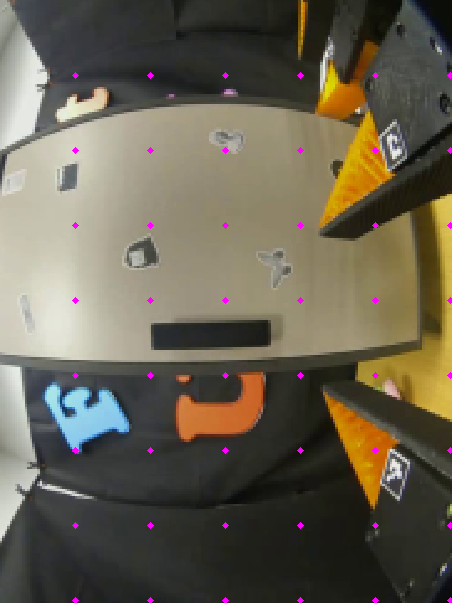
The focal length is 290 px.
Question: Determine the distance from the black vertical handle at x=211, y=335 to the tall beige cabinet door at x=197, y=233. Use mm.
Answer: Around 117 millimetres.

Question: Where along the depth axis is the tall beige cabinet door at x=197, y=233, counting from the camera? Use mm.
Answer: Around 320 millimetres.

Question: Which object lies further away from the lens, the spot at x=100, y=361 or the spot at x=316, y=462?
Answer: The spot at x=316, y=462.

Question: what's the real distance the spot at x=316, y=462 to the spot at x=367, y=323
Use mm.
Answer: Around 704 millimetres.

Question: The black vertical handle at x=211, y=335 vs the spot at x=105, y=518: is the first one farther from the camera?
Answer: No.

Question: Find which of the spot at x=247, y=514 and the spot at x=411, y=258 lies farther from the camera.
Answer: The spot at x=247, y=514.

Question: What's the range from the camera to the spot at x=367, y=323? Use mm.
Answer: Around 339 millimetres.

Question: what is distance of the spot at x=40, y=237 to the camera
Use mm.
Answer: Around 304 millimetres.

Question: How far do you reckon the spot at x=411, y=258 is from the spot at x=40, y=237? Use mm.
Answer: Around 608 millimetres.

